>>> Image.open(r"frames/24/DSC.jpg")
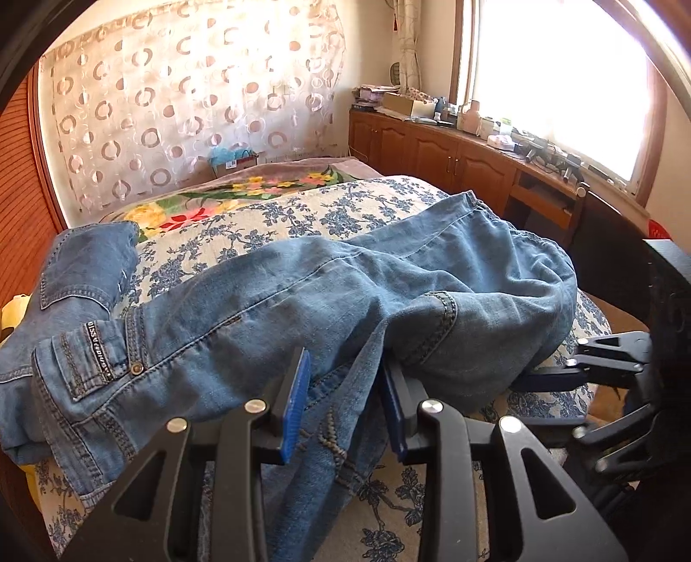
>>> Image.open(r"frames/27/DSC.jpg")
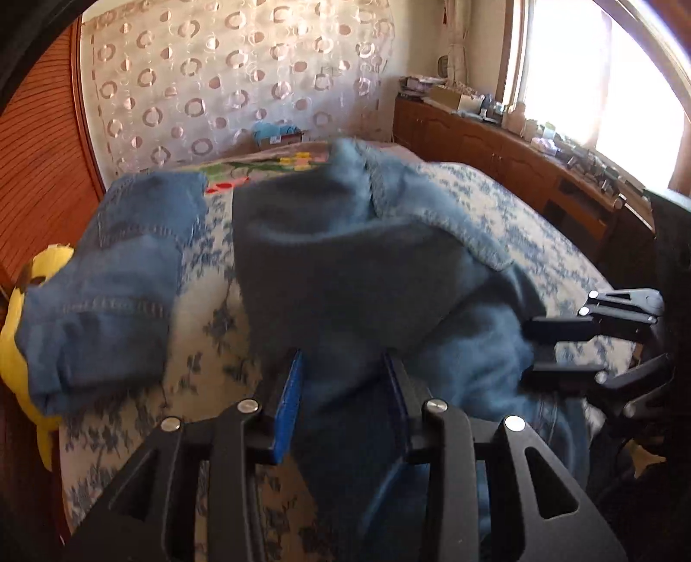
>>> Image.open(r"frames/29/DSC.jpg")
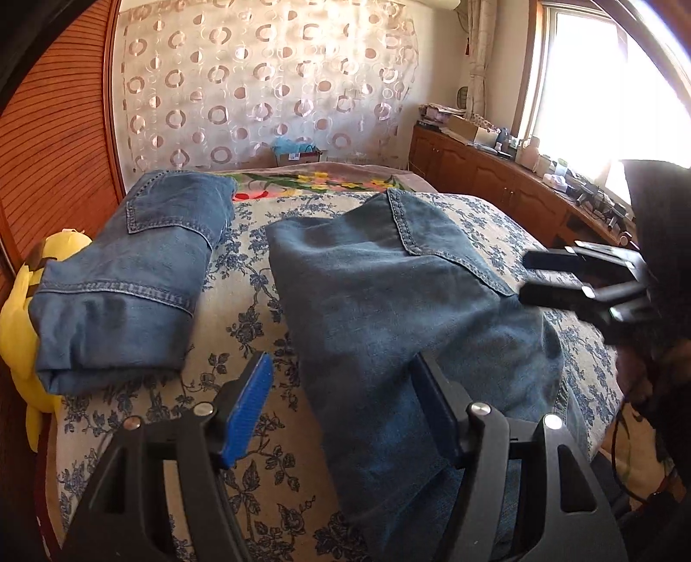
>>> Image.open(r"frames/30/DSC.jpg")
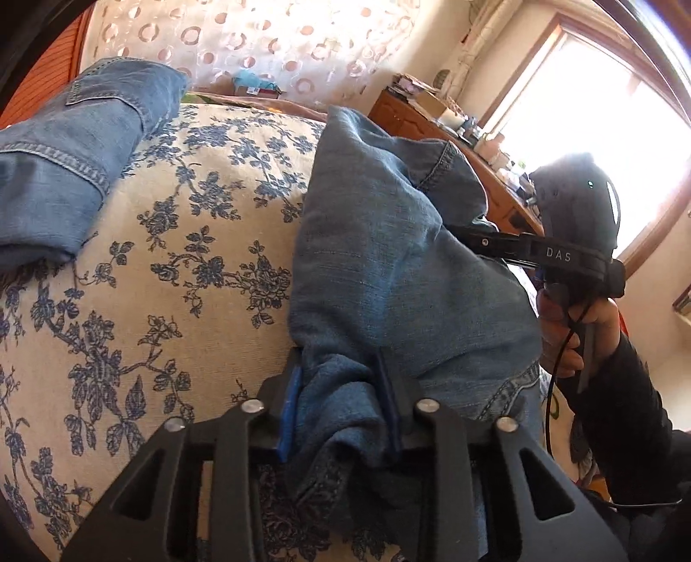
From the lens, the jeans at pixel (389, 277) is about 118 mm away.
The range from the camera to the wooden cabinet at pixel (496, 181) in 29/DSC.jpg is 1328 mm.
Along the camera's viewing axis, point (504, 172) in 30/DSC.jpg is 1198 mm out.
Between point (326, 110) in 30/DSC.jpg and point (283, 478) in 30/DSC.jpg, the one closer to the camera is point (283, 478) in 30/DSC.jpg.
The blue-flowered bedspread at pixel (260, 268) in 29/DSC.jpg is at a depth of 257 mm.
